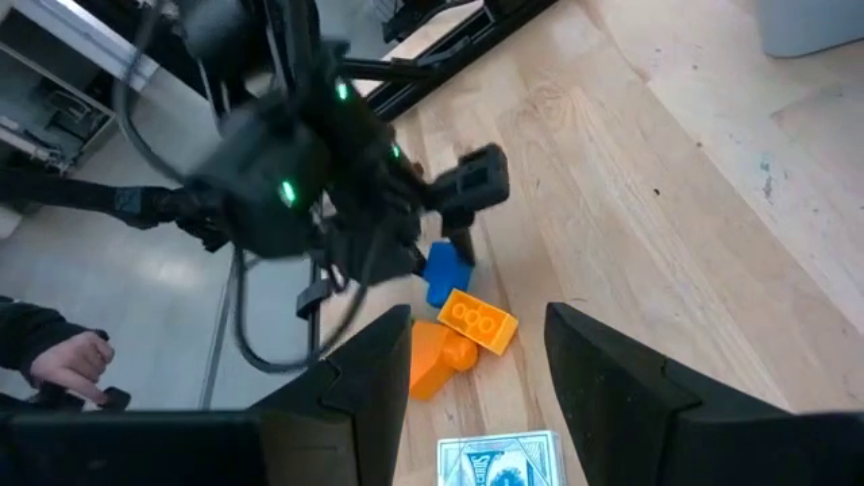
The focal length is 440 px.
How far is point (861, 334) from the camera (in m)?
0.234
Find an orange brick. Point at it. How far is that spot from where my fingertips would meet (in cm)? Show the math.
Where the fingertips would meet: pixel (475, 320), depth ≈ 10.9 cm
Orange brick: pixel (475, 317), depth ≈ 36.0 cm
Ahead = object depth − fingertip depth = 36.0 − 10.9 = 25.1 cm
Right of the fingertips ≈ 2.4 cm
Down from the fingertips ≈ 4.1 cm
Straight-line distance = √(ahead² + right² + down²) = √(25.1² + 2.4² + 4.1²) = 25.5 cm
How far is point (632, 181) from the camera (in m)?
0.358
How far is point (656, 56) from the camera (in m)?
0.404
